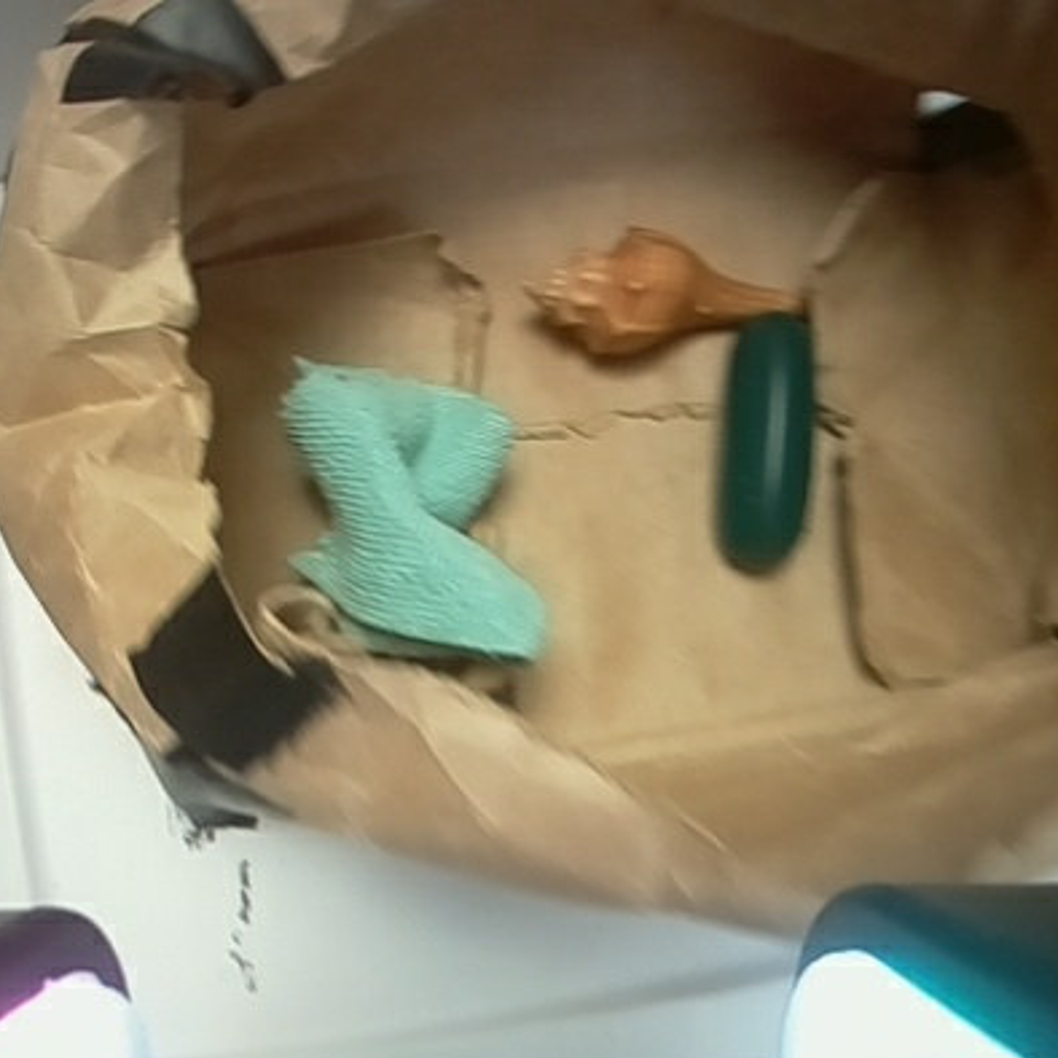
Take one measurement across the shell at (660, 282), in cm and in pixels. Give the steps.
True size ≈ 3.1 cm
Endpoints: (645, 230), (678, 340)
Size in the image = √((678 - 645)² + (340 - 230)²) = 115 px
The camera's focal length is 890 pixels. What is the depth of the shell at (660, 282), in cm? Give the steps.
Distance from the camera = focal length · true size / size in the image = 890 · 3.1 / 115 = 24.0 cm
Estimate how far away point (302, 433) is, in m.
0.21
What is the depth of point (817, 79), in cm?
24.0
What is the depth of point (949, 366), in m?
0.25
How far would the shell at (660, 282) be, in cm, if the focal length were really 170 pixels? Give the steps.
Distance from the camera = focal length · true size / size in the image = 170 · 3.1 / 115 = 4.6 cm
